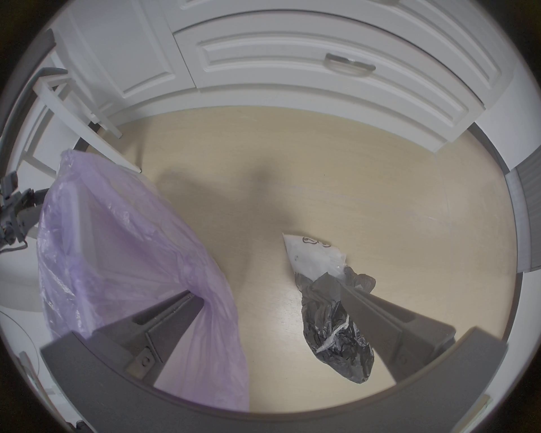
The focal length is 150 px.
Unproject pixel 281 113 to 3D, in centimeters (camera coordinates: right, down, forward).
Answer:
(3.2, -29.3, 36.1)

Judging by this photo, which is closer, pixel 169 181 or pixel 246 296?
pixel 246 296

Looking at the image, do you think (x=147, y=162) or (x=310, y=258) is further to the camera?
(x=147, y=162)

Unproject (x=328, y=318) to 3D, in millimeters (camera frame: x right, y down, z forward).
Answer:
(49, 84, 102)

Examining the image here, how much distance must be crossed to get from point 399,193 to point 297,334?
0.381 meters

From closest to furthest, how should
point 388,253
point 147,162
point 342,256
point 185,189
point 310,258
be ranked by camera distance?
point 310,258, point 342,256, point 388,253, point 185,189, point 147,162

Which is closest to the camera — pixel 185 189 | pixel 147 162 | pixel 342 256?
pixel 342 256

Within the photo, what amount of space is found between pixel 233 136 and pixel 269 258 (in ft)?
1.036

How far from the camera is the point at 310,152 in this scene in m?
0.320

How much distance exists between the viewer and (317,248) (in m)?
0.211

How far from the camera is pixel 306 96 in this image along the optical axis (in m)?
0.313

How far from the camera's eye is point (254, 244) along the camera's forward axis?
273mm

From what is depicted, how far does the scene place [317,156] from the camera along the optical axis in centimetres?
31.6

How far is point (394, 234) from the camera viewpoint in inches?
10.04

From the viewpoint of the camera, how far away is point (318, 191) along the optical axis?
0.959 feet

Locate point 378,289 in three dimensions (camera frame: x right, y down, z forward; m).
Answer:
(0.213, 0.142, 0.229)

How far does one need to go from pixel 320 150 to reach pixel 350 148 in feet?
0.266

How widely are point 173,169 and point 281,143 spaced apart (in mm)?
291

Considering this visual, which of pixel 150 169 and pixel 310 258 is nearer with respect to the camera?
pixel 310 258

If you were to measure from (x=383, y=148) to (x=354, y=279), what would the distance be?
366 mm

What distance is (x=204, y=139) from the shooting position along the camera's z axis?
0.354 m

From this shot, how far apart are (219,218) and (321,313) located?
24.9 cm

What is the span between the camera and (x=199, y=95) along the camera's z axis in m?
0.345
